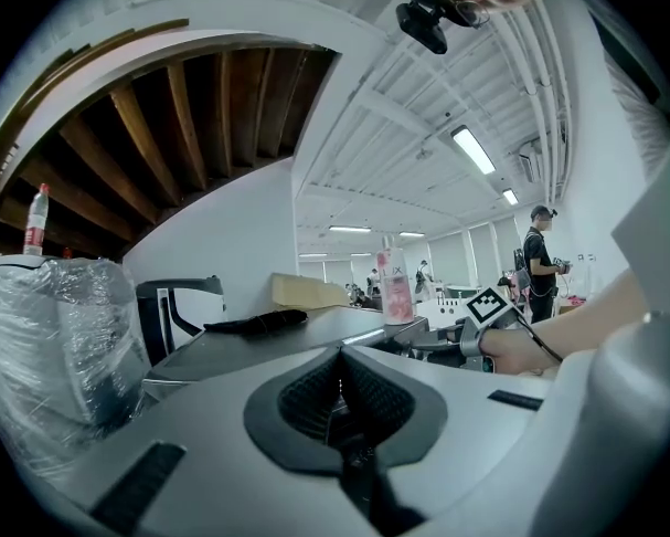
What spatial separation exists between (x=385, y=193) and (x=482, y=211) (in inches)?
127.49

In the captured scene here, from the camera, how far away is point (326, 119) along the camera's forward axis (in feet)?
3.814

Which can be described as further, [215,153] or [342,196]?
[342,196]

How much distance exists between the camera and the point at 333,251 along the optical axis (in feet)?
18.640

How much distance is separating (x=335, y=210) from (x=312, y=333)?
3.391 metres

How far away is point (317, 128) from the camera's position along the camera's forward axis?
4.091ft

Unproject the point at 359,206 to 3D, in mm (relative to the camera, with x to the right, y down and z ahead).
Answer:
(492, -1263, 3218)

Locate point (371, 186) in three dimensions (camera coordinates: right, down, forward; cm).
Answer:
(64.7, -146.1, 273.4)

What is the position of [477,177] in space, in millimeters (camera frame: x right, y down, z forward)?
(2273, -1450, 1971)

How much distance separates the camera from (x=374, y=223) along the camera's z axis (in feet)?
14.571

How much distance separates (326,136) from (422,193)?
2.503 m

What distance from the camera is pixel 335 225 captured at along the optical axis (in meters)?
3.855

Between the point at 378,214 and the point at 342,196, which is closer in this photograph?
the point at 342,196

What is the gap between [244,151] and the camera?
123.1cm

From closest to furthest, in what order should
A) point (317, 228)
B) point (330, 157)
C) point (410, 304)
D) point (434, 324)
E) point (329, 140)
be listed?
point (410, 304) → point (329, 140) → point (330, 157) → point (434, 324) → point (317, 228)

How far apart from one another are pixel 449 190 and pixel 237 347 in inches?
155.90

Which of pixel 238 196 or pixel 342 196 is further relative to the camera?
pixel 342 196

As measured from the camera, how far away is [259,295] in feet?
4.955

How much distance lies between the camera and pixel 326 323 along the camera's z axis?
0.487m

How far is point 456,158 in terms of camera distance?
5.366ft

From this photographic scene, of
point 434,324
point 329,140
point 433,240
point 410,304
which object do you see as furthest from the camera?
point 433,240

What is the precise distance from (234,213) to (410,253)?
17.943ft

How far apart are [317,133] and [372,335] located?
1734 mm
